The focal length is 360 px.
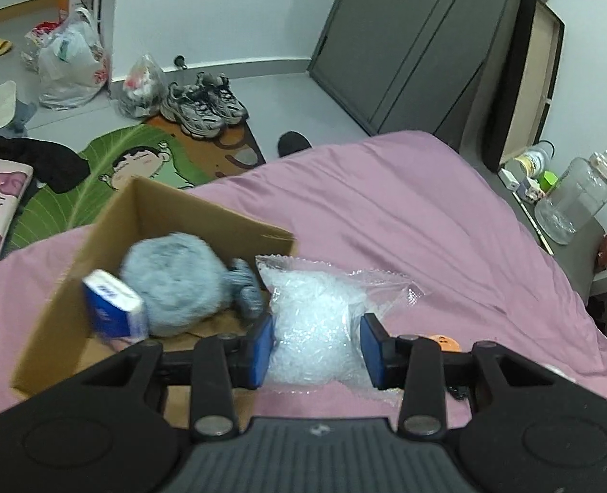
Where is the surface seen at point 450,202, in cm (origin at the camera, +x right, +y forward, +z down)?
(21.9, 49.8, -6.5)

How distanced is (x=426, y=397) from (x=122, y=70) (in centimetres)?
130.4

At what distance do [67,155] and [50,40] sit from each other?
1.414 feet

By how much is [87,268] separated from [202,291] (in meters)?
0.092

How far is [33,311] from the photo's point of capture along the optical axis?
9.99 inches

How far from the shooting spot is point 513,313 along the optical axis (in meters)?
0.421

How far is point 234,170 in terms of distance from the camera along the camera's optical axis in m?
1.028

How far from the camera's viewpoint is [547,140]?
0.825 metres

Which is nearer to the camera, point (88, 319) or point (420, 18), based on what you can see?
point (88, 319)

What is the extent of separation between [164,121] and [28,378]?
41.28 inches

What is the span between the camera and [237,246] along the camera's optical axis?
11.63 inches

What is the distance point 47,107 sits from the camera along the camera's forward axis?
0.933m

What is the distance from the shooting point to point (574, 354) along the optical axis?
0.404 meters

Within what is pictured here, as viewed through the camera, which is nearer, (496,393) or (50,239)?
(496,393)

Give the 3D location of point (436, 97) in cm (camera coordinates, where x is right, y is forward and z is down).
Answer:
(45.1, 108.4, -50.9)

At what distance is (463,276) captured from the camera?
425mm

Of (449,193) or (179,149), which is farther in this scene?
(179,149)

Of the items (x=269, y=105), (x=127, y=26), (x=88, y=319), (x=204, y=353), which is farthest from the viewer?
(x=269, y=105)

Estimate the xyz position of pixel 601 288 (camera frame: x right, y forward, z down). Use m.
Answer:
(0.657, 0.581, 0.100)

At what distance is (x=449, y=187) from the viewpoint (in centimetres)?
52.1

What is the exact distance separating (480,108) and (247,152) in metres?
0.709

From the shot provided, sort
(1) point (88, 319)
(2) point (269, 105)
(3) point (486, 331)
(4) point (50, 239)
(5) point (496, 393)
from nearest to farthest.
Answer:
1. (5) point (496, 393)
2. (1) point (88, 319)
3. (4) point (50, 239)
4. (3) point (486, 331)
5. (2) point (269, 105)

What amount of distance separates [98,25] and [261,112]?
72.7cm
